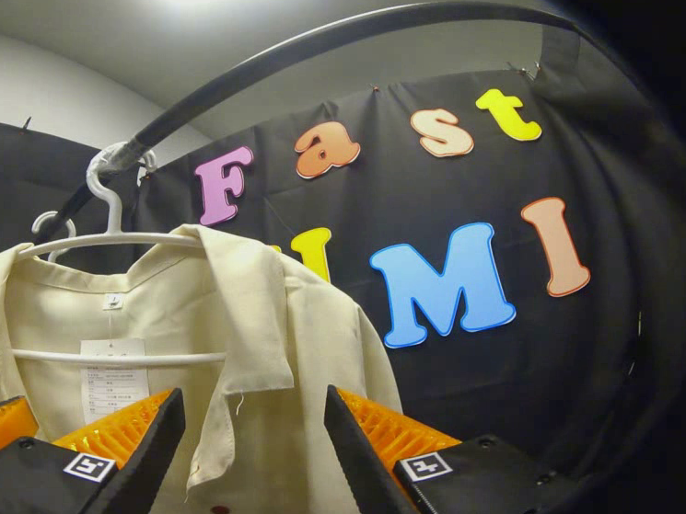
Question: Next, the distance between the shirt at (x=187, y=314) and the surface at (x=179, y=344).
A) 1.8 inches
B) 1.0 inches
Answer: B) 1.0 inches

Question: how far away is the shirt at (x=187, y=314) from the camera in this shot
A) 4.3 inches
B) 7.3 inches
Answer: B) 7.3 inches

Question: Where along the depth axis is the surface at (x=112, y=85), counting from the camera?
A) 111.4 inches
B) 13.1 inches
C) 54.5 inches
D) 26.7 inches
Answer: C) 54.5 inches

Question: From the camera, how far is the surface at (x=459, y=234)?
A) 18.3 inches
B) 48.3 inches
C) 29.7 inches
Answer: C) 29.7 inches

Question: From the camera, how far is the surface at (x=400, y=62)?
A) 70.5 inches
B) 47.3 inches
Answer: A) 70.5 inches

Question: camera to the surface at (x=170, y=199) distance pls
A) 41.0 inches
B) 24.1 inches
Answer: A) 41.0 inches

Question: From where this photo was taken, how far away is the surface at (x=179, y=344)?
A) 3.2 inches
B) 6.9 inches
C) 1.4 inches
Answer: B) 6.9 inches

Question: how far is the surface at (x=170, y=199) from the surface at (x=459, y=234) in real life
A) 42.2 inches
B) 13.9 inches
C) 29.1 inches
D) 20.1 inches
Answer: A) 42.2 inches

